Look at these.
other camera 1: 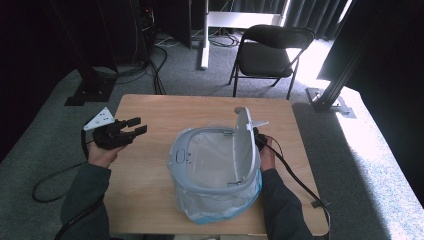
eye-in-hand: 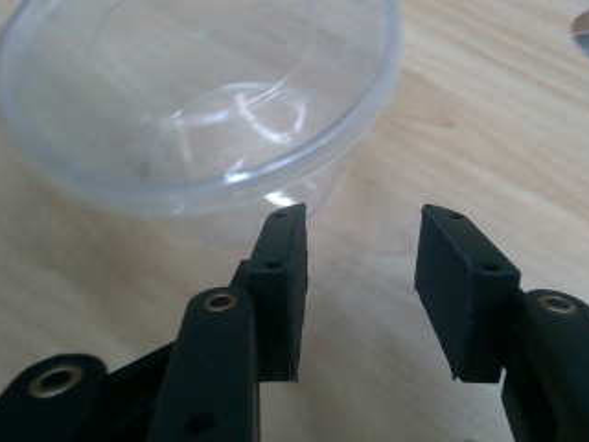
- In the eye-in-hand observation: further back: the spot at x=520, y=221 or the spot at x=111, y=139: the spot at x=111, y=139
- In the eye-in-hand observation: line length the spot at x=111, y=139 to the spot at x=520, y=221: 182 millimeters
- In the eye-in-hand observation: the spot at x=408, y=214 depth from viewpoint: 158 millimeters
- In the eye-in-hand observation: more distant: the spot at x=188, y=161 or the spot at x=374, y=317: the spot at x=188, y=161
